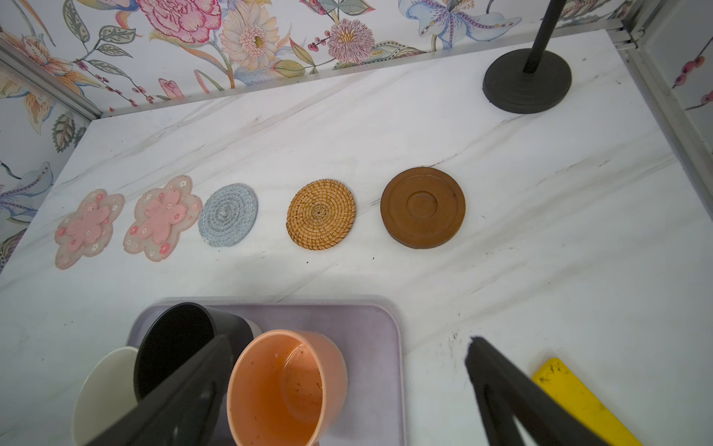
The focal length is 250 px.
Q1. To tap the woven tan disc at [323, 208] on the edge nearest to the gripper, which edge should the gripper aim for, right or left as seen by the camera?
A1. right

Q2. Answer false or true: in the wrist camera view, the gripper is to the right of the peach-orange cup at [288, 378].
A2. true

